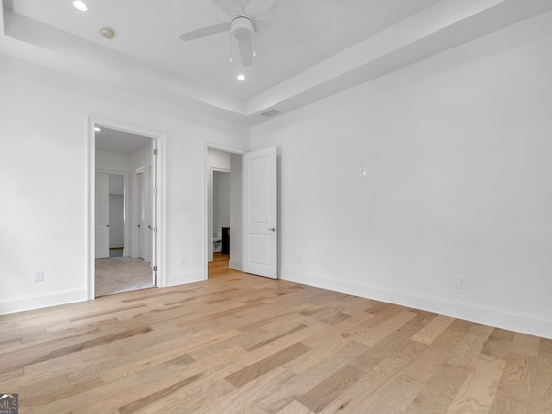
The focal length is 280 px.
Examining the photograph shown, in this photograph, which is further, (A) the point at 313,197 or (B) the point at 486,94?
(A) the point at 313,197

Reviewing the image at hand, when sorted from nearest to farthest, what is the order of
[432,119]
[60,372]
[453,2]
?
[60,372]
[453,2]
[432,119]

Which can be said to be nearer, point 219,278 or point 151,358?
point 151,358

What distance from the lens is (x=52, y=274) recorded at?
3.28m

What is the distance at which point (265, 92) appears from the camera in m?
4.64

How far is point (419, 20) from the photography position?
2920mm

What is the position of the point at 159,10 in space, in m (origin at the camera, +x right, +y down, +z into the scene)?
(-1.18, -1.99, 2.78)

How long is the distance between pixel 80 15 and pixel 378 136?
12.0 ft

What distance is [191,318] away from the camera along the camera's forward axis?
2.93 m

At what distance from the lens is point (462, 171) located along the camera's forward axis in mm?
3061

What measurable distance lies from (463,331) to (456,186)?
1465mm

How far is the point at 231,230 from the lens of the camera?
19.7ft

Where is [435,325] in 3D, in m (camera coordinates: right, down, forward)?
(1.58, 1.18, 2.83)

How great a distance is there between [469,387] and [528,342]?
3.74 ft

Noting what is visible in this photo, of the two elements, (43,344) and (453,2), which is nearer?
(43,344)

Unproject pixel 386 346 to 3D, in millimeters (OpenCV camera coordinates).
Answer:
(916, 1162, 2348)

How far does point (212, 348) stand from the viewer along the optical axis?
226 cm

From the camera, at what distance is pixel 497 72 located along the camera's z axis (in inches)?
113

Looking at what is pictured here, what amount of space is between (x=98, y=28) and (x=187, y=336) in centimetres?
339

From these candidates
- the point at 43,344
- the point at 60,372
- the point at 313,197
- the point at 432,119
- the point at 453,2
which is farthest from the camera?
the point at 313,197

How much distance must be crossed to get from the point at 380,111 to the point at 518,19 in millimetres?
1445

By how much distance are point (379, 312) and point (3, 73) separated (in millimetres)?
5019

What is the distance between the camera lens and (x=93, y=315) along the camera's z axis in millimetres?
2985
